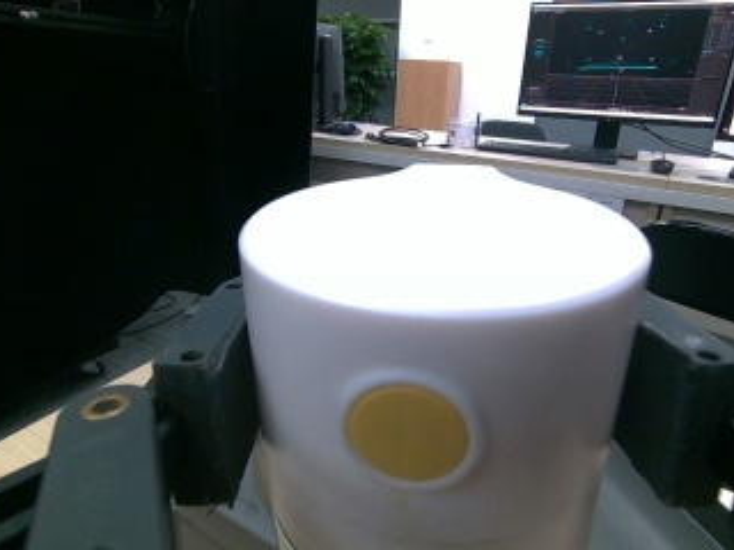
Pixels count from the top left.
### Tell me how much more distant the spot at (106, 85) is than the spot at (212, 379). Give it in metres. Number only.
1.32

### i need the depth for the spot at (58, 81)
Give it in metres. Number only.
1.29

### Can you tell how far the spot at (700, 33) is from the camera, in metres? Number only.
1.44

### Could you estimate how far the spot at (53, 285) is from the camera, in metres? Number only.
1.39

### Let me check the distance from the spot at (212, 379) to the spot at (269, 88). Give it in metres. Number only.
1.55

### the depth at the spot at (402, 60), in metres? Number only.
3.64

### Could you work out the distance between the spot at (402, 60) and the spot at (58, 81), in metres? Number only.
2.79

### Let me know the depth of the spot at (269, 88). Give it in metres. Number only.
1.49

